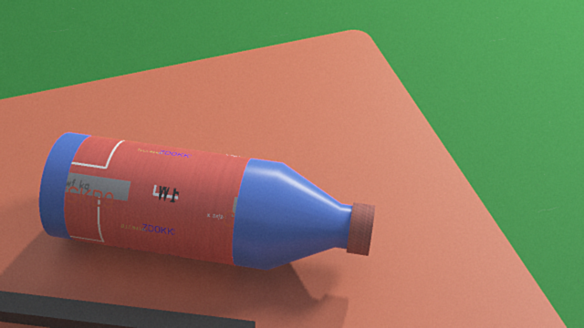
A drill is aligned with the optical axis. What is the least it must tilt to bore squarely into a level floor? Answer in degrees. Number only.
43
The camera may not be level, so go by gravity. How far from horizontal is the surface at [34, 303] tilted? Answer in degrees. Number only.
0
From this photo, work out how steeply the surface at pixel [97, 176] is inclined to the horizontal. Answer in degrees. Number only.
25
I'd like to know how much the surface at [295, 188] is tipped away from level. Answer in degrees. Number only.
27
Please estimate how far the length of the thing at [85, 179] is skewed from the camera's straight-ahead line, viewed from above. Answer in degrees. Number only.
82
